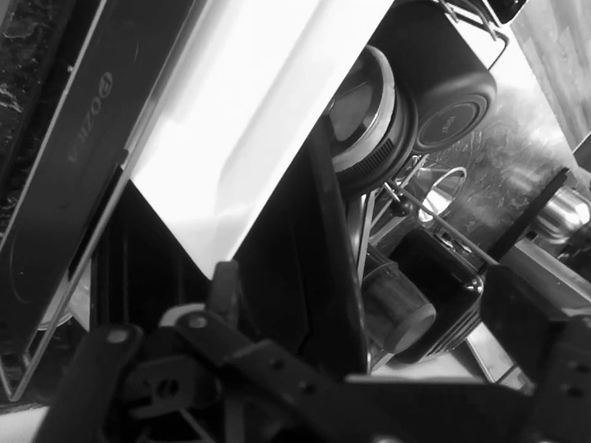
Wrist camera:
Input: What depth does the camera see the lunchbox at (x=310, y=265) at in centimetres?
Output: 21.5
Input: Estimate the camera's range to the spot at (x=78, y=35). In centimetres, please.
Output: 29.3
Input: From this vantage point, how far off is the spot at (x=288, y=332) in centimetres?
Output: 23.5
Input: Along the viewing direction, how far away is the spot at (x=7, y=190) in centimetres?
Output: 35.0
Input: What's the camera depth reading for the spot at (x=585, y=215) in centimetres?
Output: 150.5
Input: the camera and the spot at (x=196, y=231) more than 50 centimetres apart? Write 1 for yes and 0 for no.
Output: 0
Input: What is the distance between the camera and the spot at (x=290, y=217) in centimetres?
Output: 22.7
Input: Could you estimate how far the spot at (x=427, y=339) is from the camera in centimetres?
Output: 101.1
